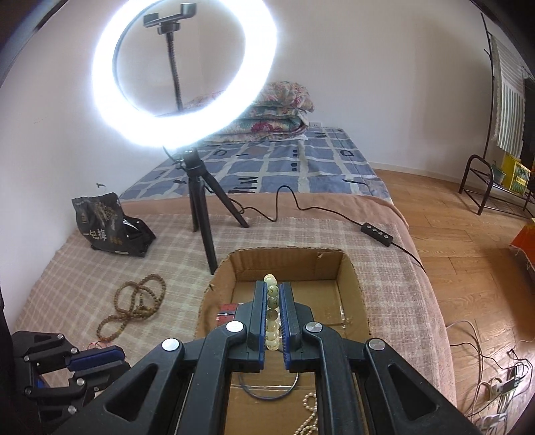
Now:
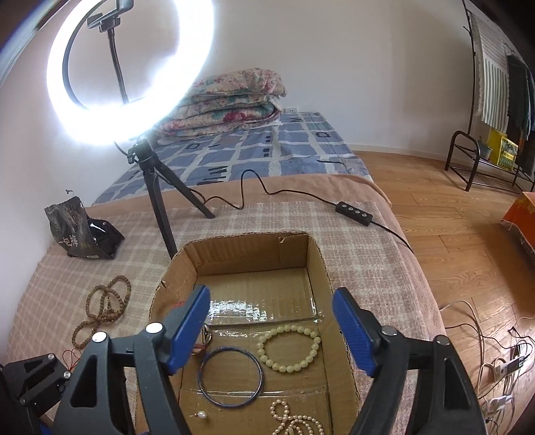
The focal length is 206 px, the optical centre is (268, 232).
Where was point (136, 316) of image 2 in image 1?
[172, 314]
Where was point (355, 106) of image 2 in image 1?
[377, 125]
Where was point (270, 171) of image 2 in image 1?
[299, 187]
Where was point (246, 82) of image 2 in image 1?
[276, 95]
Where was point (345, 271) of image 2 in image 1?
[368, 286]
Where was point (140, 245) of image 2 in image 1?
[174, 246]
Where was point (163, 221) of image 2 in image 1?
[205, 226]
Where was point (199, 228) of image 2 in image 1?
[234, 235]
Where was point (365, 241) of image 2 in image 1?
[386, 260]
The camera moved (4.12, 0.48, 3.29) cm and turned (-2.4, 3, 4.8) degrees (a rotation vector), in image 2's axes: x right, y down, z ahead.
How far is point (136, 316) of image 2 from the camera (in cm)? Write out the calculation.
Match in image 1: (172, 314)
Lens distortion: too large to triangulate
Estimated depth ~ 23.5 cm
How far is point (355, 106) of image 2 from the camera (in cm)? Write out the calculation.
Match in image 1: (377, 125)
Lens distortion: too large to triangulate
Estimated depth ~ 120.4 cm
